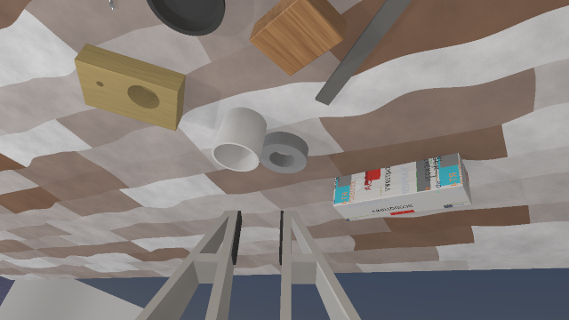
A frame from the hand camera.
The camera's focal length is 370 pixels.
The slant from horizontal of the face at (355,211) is 0°.
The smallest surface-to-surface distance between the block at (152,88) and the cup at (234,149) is 48 mm.
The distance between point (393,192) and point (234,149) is 195 mm.
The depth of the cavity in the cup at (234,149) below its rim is 48 mm.
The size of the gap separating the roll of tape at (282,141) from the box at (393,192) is 57 mm.
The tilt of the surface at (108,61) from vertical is 0°.
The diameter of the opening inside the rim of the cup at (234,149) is 48 mm.
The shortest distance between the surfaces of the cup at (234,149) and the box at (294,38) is 89 mm.
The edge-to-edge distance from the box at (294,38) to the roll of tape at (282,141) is 110 mm.
